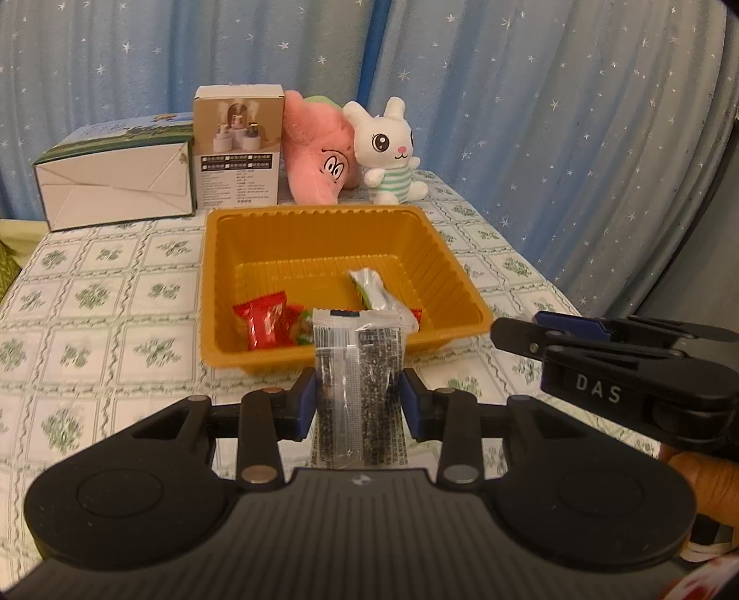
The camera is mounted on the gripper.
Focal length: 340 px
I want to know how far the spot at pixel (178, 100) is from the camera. 654 millimetres.
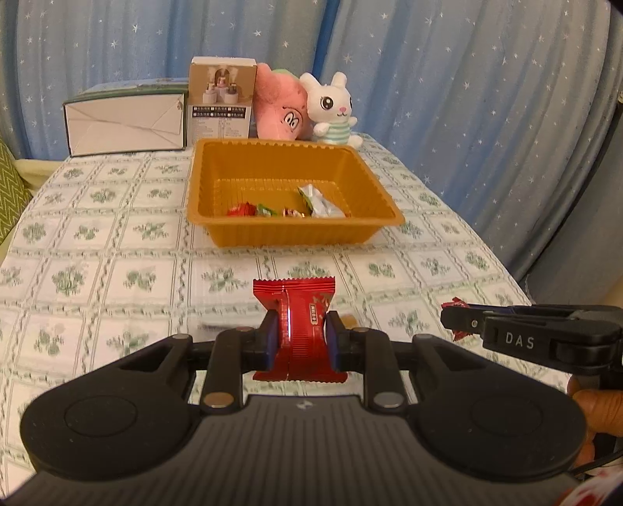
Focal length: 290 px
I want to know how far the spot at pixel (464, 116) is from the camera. 786 millimetres.
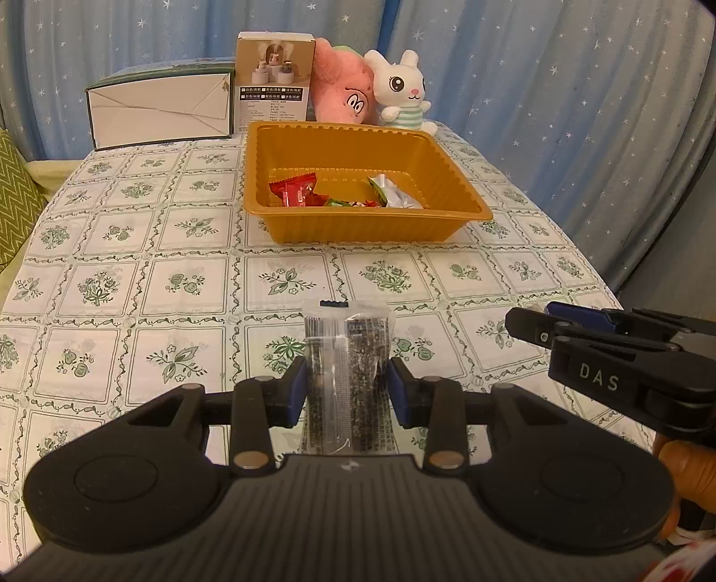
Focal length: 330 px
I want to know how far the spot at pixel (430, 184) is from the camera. 450 millimetres.
